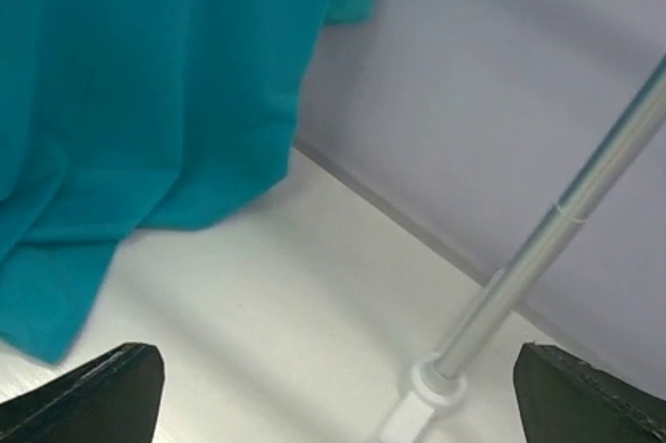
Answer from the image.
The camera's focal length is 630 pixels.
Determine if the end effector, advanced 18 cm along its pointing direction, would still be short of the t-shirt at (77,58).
yes
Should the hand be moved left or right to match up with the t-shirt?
left
